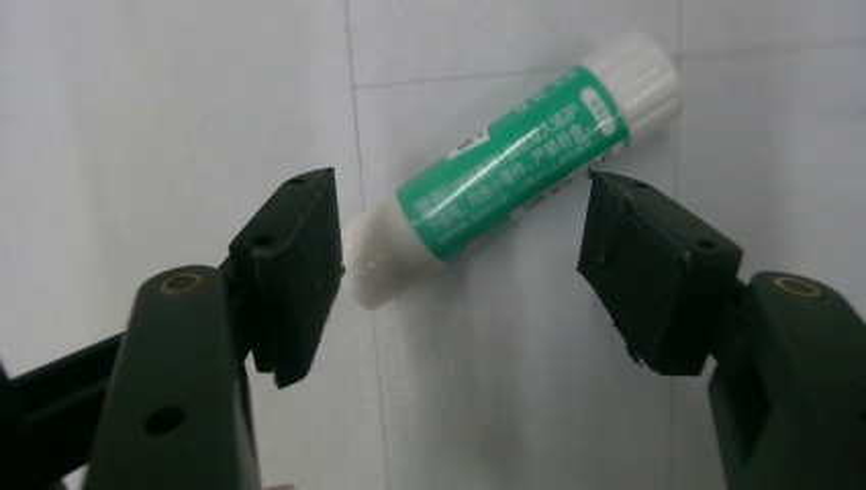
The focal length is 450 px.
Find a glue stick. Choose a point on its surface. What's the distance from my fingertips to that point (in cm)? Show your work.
Where the fingertips would meet: at (452, 225), depth ≈ 10.8 cm
Glue stick: at (611, 101), depth ≈ 10.7 cm
Forward = object depth - fingertip depth = 10.7 - 10.8 = -0.1 cm
Right of the fingertips ≈ 3.9 cm
Down from the fingertips ≈ -3.0 cm
Straight-line distance = sqrt(forward^2 + right^2 + down^2) = sqrt((-0.1)^2 + 3.9^2 + (-3.0)^2) = 4.9 cm
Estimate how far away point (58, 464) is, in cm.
6.5
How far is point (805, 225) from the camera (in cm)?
12.4
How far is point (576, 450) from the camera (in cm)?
14.5
